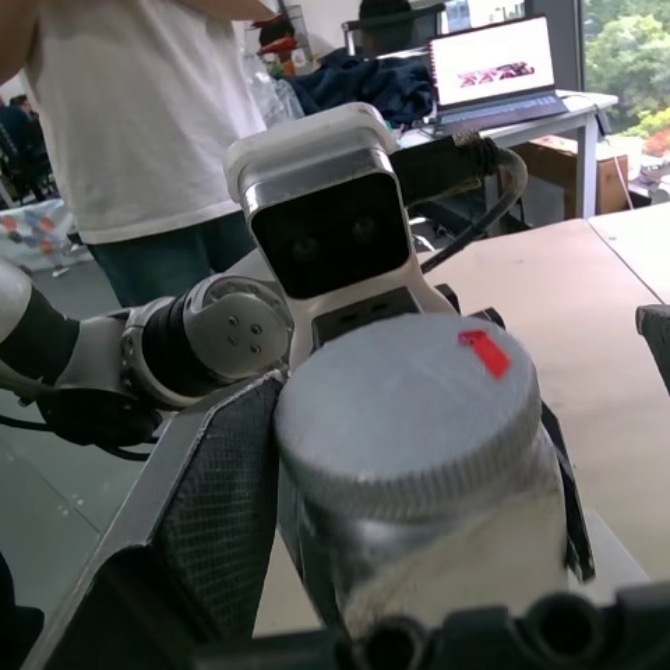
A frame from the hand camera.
The grey lid has a width of 0.043 metres.
From where the picture was taken, the white shirt is about 0.914 metres away.
Comparing the laptop and the grey lid, the smaller distance from the camera belongs to the grey lid.
